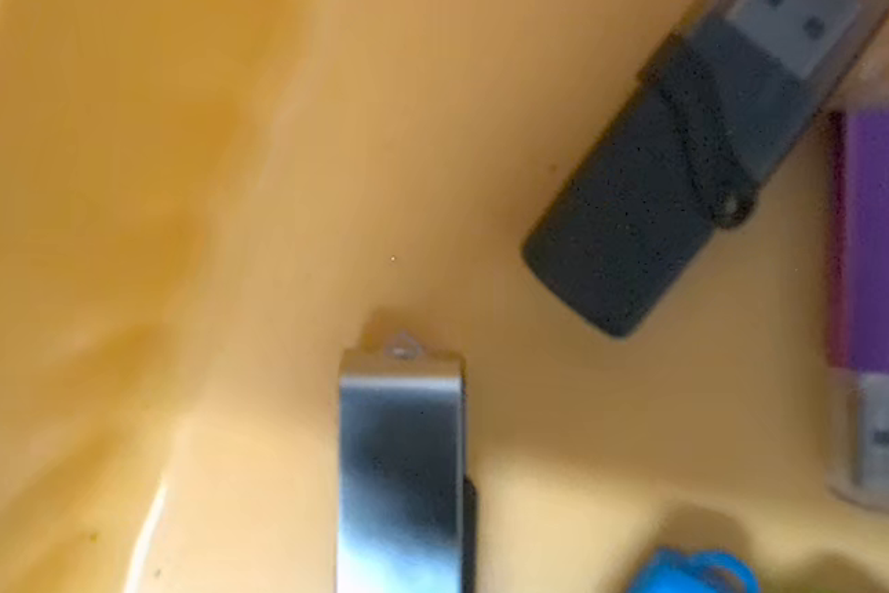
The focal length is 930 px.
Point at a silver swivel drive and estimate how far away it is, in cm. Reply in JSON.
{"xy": [401, 499], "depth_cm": 12.4}
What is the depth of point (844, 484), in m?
0.12
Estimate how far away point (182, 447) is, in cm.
13.5
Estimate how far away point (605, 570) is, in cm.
12.8
